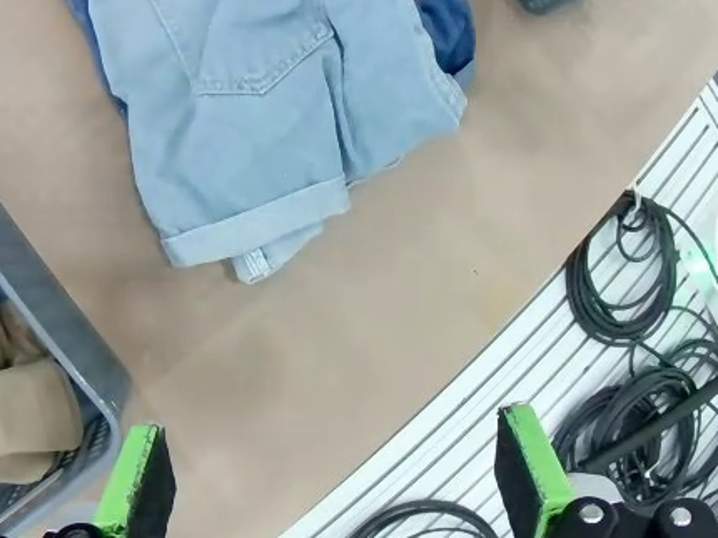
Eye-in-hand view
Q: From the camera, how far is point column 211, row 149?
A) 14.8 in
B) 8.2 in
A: A
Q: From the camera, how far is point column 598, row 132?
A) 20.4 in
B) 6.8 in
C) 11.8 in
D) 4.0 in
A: A
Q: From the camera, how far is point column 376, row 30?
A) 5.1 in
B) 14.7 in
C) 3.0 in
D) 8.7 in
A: B
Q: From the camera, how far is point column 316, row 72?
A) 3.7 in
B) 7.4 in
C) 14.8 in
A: C
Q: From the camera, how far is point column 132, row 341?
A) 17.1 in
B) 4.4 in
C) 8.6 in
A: A
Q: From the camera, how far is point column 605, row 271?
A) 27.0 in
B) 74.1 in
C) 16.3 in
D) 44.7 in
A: A
